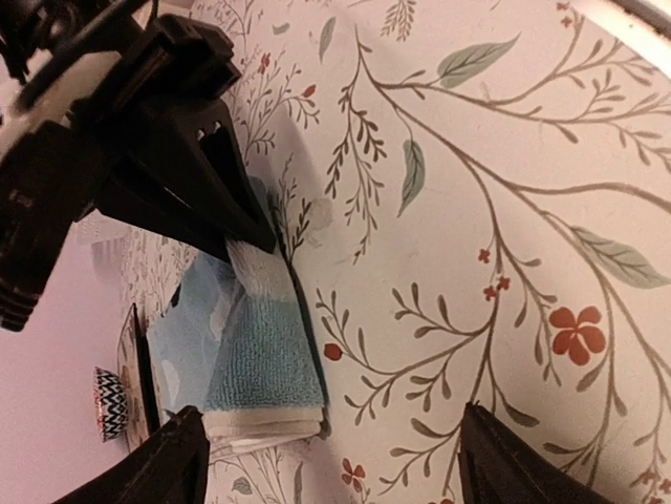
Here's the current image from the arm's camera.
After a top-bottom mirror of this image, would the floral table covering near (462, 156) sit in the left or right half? right
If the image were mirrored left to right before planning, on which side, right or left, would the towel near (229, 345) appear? right
